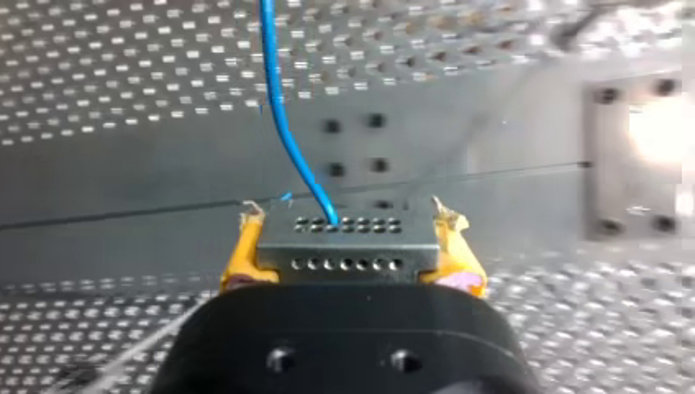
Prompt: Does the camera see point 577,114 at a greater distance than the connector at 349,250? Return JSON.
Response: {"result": true}

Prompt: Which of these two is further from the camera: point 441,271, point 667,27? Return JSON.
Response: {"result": "point 667,27"}

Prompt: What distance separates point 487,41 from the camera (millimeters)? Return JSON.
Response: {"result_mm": 307}

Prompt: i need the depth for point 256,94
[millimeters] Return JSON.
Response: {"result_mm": 348}

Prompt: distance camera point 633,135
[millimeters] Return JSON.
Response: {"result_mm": 293}

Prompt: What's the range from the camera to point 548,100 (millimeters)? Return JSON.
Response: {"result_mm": 304}

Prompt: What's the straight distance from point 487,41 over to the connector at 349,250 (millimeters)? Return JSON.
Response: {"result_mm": 239}

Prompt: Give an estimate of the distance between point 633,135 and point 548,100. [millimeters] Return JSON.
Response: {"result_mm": 53}

